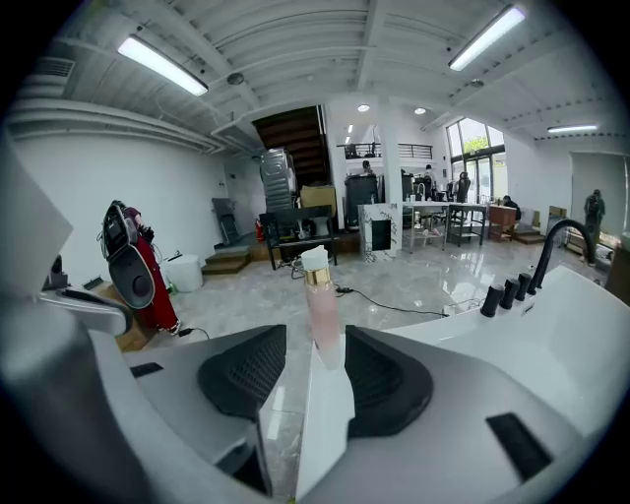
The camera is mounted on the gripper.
[request] Work out how far pixel (393, 172) is from the camera's viewpoint. Measure in feet.
[reply] Around 6.5 ft
[request] What depth does the camera see pixel (366, 229) at, in feet?
[reply] Around 6.2 ft
[request] What is the distance between the bottle at (320, 304) and pixel (393, 172), measured point to point, in feet?
[reply] Around 8.2 ft
[request] Which object, pixel (226, 195) or the bottle at (320, 304), has more distance to the camera?
[reply] Pixel (226, 195)
